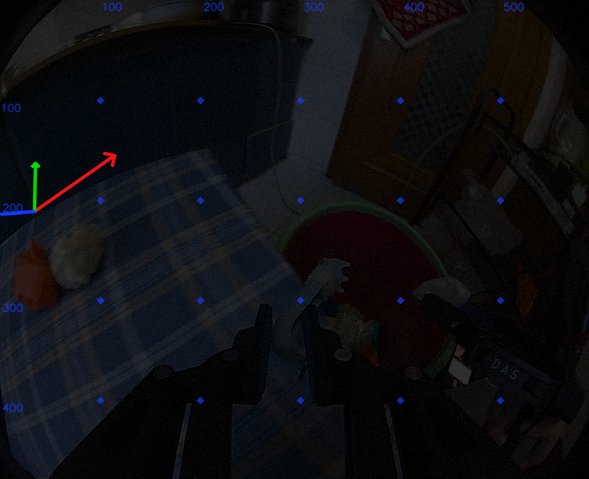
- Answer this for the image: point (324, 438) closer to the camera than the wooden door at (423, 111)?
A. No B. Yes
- B
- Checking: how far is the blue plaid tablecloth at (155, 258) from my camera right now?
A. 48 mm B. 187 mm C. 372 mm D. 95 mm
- B
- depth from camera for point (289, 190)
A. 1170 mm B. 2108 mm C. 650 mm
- A
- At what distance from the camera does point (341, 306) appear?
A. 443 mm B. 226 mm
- A
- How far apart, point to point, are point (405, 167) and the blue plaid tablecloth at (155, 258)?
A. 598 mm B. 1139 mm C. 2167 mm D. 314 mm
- B
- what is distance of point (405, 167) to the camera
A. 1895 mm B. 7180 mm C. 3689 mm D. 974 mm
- D
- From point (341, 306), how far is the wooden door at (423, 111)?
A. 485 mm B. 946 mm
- B
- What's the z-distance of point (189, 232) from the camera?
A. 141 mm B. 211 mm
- B
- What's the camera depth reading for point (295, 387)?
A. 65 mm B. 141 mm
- B
